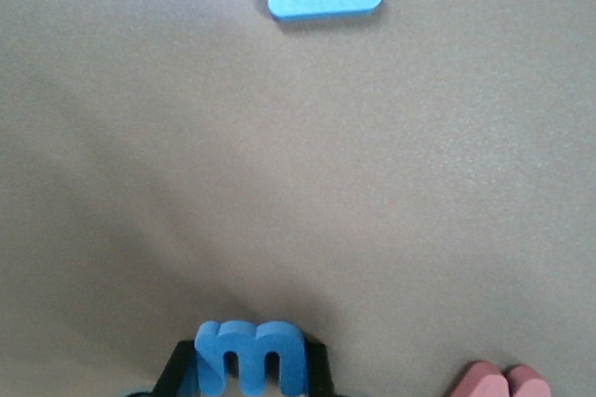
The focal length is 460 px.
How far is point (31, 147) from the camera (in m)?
0.140
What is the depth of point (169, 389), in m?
0.127
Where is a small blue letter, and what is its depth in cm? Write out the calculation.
Position in the image: (249, 360)
Endpoints: (251, 323), (251, 396)
Size in pixels = 396 - 323 = 73 px
Real size ~ 2.5 cm
Depth = focal length * real size / size in pixels = 460 * 2.5 / 73 = 15.8 cm
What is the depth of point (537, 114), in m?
0.135
